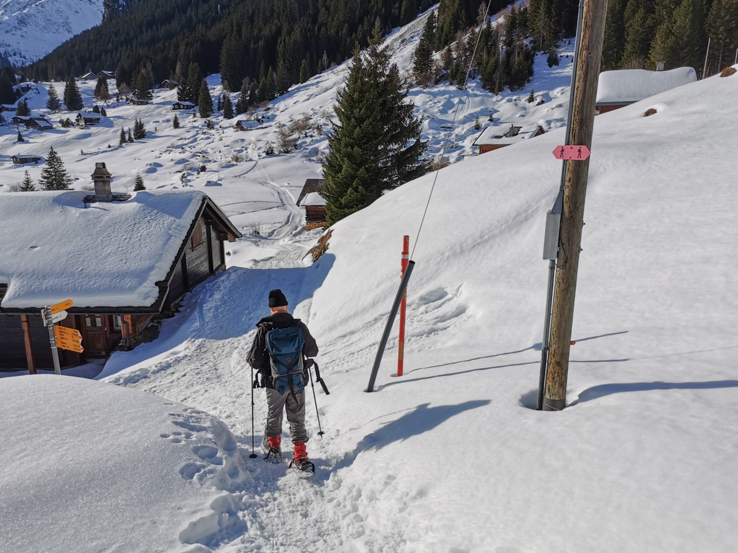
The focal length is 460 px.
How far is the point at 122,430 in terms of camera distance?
184 inches

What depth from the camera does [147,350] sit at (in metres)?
13.0

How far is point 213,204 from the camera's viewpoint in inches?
758

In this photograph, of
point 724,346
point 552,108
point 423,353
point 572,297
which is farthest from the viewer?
point 552,108

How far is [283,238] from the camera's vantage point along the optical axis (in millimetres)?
35844

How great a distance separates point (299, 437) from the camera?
5.12 m

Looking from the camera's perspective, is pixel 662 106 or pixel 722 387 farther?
pixel 662 106

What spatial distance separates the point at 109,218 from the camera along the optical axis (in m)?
16.2

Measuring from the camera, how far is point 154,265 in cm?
1427

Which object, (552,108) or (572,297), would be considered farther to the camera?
(552,108)

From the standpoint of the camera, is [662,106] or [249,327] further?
[662,106]

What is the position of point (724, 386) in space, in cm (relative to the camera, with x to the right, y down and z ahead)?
(322, 99, 412)

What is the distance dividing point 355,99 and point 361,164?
3240 mm

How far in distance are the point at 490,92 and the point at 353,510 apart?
81.7 metres

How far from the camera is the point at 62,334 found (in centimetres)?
837

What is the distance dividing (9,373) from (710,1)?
289 feet

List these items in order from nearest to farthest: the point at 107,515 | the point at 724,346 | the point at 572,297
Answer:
1. the point at 107,515
2. the point at 572,297
3. the point at 724,346

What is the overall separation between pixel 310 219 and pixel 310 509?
37816mm

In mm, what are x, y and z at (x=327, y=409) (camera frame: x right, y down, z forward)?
(-582, 1890, 6457)

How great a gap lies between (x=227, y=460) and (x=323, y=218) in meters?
36.8

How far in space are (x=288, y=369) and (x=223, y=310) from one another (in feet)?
32.3

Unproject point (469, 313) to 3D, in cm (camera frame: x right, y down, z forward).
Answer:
(188, 70, 856)

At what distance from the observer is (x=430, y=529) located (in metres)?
3.53
